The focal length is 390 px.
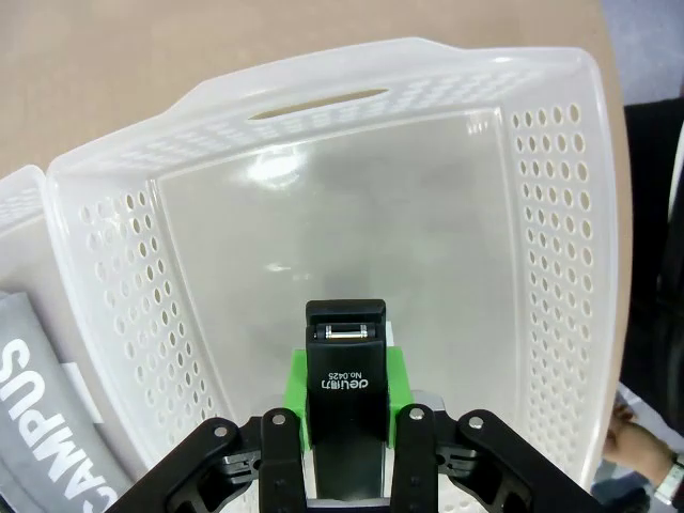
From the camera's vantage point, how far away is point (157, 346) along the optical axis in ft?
0.559

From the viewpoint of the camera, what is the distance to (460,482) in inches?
3.86

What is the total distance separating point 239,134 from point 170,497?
0.134m

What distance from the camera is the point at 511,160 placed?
18.5 centimetres

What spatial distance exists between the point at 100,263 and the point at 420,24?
0.629 feet

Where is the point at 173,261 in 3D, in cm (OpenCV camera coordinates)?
(-9.2, -0.1, 19.8)

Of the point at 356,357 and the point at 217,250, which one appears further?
the point at 217,250

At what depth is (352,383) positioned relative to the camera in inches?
4.74

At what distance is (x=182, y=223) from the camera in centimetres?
19.5

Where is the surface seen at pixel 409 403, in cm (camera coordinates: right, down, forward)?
(2.1, 4.3, 11.3)

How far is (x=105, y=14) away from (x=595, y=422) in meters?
0.348

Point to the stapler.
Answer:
(344, 400)

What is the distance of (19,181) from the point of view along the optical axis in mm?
117

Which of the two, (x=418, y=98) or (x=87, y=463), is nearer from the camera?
(x=418, y=98)

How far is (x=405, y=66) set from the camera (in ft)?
0.377

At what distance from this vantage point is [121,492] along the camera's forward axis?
22.4cm

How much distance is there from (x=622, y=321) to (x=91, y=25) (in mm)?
396

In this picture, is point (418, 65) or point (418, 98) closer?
point (418, 65)
